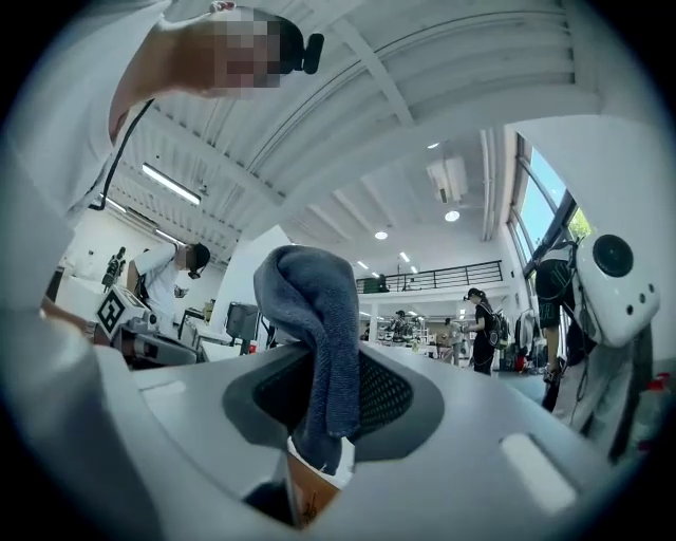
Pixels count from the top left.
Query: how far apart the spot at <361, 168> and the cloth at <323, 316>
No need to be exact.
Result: about 5 feet
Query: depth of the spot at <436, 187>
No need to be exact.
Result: about 14 feet
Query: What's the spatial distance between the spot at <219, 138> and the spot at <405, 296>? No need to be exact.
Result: about 23 feet
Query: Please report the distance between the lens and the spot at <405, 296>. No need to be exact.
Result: about 20 feet
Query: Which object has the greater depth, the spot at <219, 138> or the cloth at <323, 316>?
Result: the spot at <219, 138>
